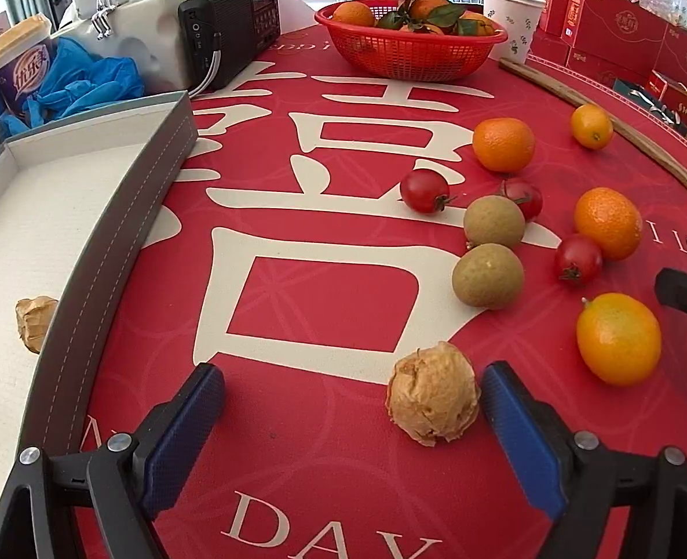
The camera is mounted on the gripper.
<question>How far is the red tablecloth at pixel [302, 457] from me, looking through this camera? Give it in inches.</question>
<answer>4 in</answer>
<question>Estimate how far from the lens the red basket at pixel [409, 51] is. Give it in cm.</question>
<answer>22 cm</answer>
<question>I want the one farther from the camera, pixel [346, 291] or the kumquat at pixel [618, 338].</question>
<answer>pixel [346, 291]</answer>
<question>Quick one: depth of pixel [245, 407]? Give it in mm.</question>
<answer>114 mm</answer>
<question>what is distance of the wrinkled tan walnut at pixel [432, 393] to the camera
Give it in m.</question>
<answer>0.09 m</answer>
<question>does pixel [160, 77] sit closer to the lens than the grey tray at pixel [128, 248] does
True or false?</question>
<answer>false</answer>
